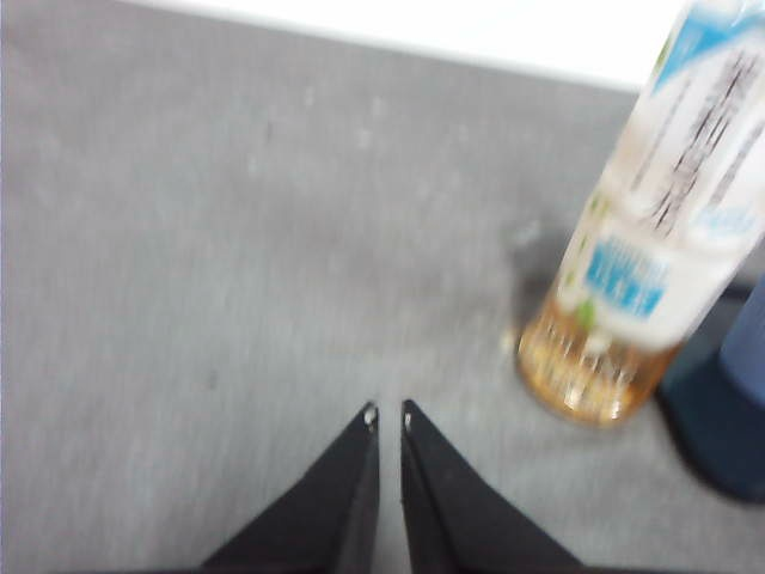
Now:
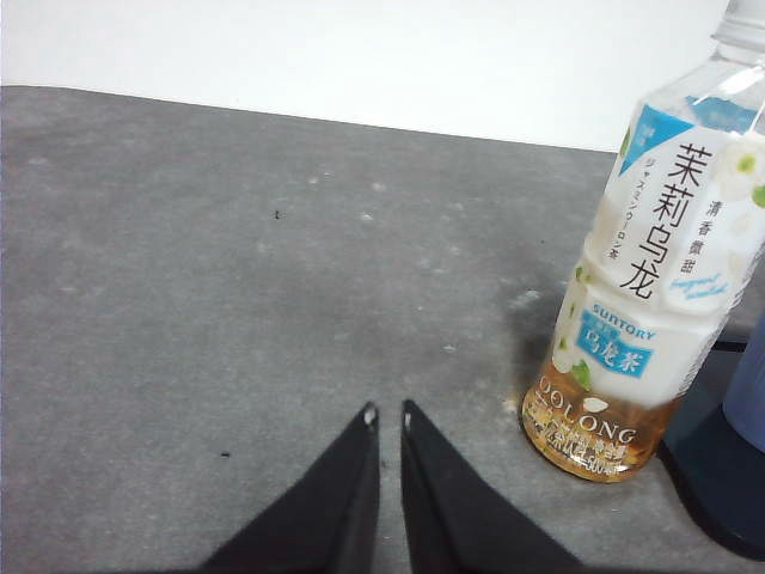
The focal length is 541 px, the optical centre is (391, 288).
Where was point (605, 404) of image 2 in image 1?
[608, 345]
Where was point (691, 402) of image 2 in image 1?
[692, 347]
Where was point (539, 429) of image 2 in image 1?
[536, 368]
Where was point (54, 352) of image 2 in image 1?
[31, 267]
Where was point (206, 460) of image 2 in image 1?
[192, 386]
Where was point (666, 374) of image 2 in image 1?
[676, 317]
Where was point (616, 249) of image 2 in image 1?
[641, 180]
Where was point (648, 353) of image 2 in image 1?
[660, 292]
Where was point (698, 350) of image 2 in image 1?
[711, 292]
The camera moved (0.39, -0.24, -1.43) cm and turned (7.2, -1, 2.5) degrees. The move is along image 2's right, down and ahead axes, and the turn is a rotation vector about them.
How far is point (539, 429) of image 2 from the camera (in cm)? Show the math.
In image 1: (536, 368)
Lens distortion: small
Corrected for the turn = (536, 368) rotated by (-7.2, 1, -2.5) degrees = (555, 433)
Disparity in x = 555 - 539 = 16 px
Pixels from centre = 555 - 391 = 164 px
Depth = (focal length · move right - pixels from centre · move ahead) / disparity = (541 · 0.39 - 164 · (-1.43)) / 16 = (210.99 - (-234.52)) / 16 = 445.51 / 16 = 27.8 cm
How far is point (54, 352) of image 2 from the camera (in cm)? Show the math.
In image 1: (31, 267)
Lens distortion: small
Corrected for the turn = (31, 267) rotated by (-7.2, 1, -2.5) degrees = (44, 350)
Disparity in x = 44 - 54 = -10 px
Pixels from centre = 44 - 391 = -347 px
Depth = (focal length · move right - pixels from centre · move ahead) / disparity = (541 · 0.39 - (-347) · (-1.43)) / (-10) = (210.99 - 496.21) / (-10) = -285.22 / (-10) = 28.5 cm
